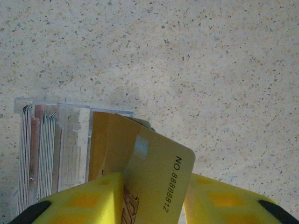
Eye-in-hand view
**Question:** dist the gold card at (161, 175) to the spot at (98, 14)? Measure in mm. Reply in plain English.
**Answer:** The actual distance between the gold card at (161, 175) and the spot at (98, 14) is close to 176 millimeters.

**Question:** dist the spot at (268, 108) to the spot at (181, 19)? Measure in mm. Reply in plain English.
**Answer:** The actual distance between the spot at (268, 108) and the spot at (181, 19) is close to 147 millimeters.

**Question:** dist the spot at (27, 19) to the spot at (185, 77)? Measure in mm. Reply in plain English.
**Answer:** The actual distance between the spot at (27, 19) and the spot at (185, 77) is close to 168 millimeters.

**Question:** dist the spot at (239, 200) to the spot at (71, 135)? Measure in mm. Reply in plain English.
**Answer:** The actual distance between the spot at (239, 200) and the spot at (71, 135) is close to 169 millimeters.

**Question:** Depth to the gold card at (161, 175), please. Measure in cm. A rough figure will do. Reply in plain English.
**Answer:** Relative to the camera, the gold card at (161, 175) sits at a depth of 8 centimeters.

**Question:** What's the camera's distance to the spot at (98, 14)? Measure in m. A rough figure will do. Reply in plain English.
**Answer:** From the viewpoint of this photo, the spot at (98, 14) is 0.18 meters away.

